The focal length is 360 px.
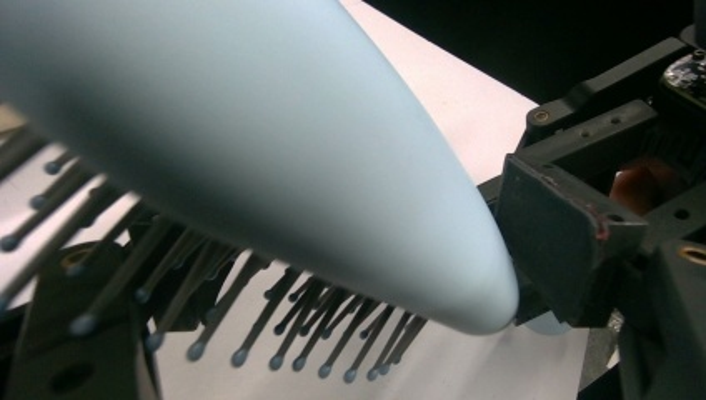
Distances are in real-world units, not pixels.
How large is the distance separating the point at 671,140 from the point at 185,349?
19.4cm

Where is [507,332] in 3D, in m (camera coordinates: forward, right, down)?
(0.197, 0.084, 0.072)

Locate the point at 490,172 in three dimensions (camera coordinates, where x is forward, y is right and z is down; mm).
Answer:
(293, 111, -23)

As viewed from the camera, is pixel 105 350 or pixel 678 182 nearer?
pixel 105 350

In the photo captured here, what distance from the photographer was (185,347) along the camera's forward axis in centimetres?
14.8

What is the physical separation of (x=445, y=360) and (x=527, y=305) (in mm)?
73

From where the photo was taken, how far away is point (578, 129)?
0.412ft

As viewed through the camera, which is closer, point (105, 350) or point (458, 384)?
point (105, 350)

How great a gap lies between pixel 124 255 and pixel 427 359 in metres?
0.149

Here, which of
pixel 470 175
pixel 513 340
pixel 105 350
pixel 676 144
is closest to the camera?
pixel 105 350

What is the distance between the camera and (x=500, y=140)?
1.080ft

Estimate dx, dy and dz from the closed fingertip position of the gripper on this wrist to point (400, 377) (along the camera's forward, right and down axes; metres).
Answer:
(0.059, 0.017, 0.086)

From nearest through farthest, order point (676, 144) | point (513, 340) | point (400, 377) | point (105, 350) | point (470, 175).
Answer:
point (105, 350) → point (676, 144) → point (400, 377) → point (513, 340) → point (470, 175)

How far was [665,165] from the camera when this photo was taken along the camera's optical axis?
0.422 ft

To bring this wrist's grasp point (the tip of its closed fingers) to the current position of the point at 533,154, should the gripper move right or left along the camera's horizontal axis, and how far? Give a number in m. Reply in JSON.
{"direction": "right", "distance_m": 0.060}

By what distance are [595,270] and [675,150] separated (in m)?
0.072

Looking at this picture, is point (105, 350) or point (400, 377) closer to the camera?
point (105, 350)

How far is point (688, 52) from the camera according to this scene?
4.93 inches

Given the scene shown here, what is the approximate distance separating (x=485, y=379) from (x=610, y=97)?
0.138 metres

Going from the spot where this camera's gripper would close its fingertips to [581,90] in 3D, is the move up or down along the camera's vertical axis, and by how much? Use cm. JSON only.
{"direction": "up", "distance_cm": 3.6}

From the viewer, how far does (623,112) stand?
0.122 meters

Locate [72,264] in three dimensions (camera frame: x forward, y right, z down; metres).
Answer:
(0.067, -0.053, 0.012)

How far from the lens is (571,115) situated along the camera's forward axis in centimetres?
13.2

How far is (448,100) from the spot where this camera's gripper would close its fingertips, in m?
0.271

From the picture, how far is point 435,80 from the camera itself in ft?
1.194

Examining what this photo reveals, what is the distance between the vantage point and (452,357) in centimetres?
18.0

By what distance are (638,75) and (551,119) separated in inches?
1.24
